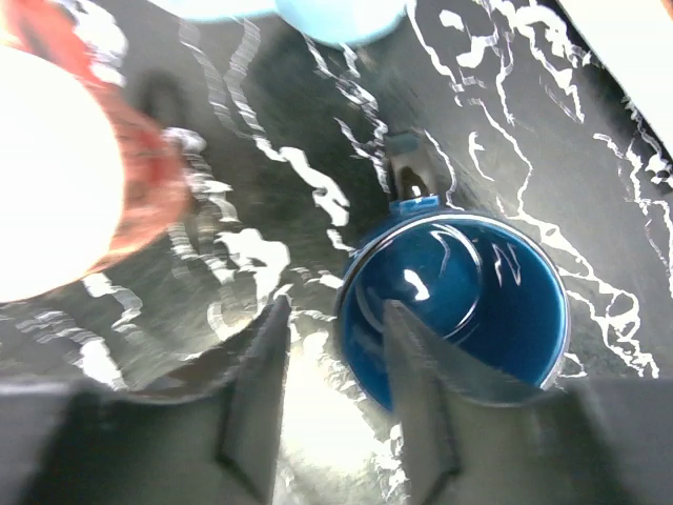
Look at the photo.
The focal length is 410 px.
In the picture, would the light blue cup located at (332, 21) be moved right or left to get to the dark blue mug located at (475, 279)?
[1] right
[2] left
1
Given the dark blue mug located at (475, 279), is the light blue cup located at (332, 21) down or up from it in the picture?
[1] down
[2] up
2
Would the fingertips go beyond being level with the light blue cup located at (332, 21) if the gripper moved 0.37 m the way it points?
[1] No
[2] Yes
2
